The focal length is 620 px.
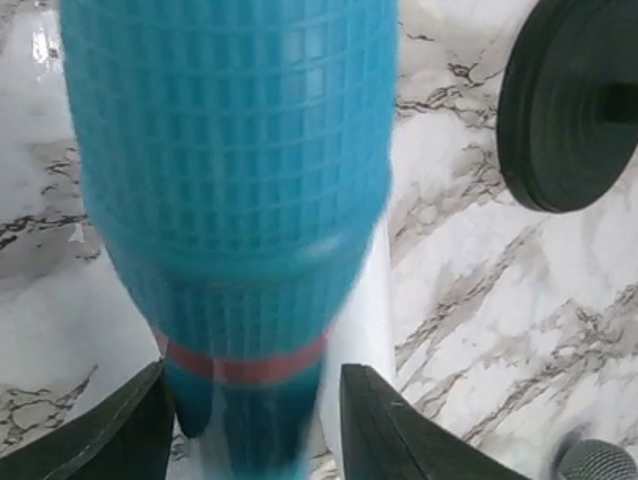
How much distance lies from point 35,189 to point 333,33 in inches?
4.67

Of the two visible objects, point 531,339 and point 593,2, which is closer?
point 593,2

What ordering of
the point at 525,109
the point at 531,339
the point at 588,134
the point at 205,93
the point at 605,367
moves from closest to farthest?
the point at 205,93, the point at 525,109, the point at 588,134, the point at 531,339, the point at 605,367

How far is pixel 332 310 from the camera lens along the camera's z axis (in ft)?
0.352

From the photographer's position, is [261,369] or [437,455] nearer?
[437,455]

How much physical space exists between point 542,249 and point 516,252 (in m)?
0.025

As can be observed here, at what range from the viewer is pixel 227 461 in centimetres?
12.5

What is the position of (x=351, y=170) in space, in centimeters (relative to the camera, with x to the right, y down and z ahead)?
(0.5, -1.0, 9.0)

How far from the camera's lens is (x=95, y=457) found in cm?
8.4

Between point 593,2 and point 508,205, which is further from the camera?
point 508,205

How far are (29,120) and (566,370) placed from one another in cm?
35.1

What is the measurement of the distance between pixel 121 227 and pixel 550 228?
287 millimetres

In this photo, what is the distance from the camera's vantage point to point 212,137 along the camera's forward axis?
0.259 feet

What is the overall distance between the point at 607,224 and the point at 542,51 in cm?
14.7

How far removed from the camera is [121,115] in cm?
8.0

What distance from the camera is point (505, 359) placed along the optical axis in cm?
34.4

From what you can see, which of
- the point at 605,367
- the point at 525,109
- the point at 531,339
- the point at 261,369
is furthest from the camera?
the point at 605,367

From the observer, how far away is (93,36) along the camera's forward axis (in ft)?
0.250

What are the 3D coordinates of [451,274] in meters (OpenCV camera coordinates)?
(0.062, 0.017, 0.292)

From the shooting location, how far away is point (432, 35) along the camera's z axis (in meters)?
0.244

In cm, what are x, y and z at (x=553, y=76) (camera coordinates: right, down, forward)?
(10.0, -6.9, 27.3)

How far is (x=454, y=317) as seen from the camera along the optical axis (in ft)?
0.992

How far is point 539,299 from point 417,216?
0.124 meters
